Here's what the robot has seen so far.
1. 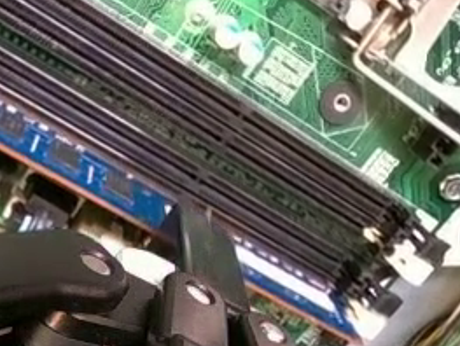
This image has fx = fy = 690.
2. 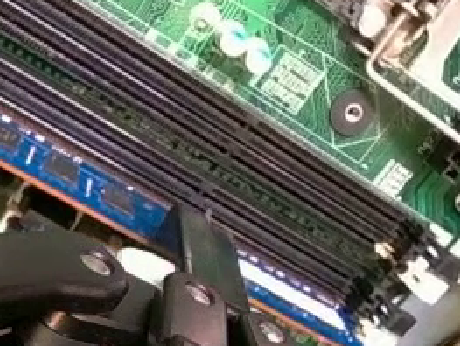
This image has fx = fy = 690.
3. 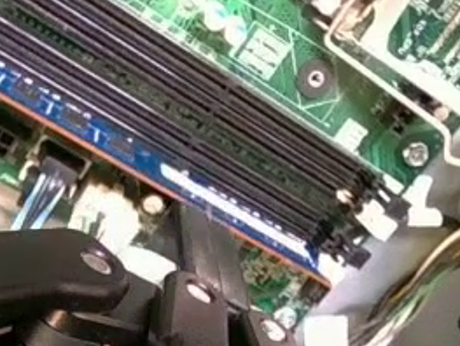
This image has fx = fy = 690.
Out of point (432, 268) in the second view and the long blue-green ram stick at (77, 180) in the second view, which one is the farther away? Point (432, 268) in the second view
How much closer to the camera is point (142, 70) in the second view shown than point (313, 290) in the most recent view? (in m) 0.077 m
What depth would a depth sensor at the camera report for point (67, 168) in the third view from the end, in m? Roughly 0.164 m
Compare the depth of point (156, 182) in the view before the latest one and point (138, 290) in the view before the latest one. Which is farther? Point (156, 182) in the view before the latest one
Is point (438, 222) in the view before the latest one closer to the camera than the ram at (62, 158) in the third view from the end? No
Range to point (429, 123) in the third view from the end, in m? Roughly 0.201 m
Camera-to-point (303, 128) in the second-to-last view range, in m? Roughly 0.185 m
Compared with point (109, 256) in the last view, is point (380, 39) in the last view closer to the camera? No
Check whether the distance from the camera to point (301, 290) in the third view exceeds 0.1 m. Yes
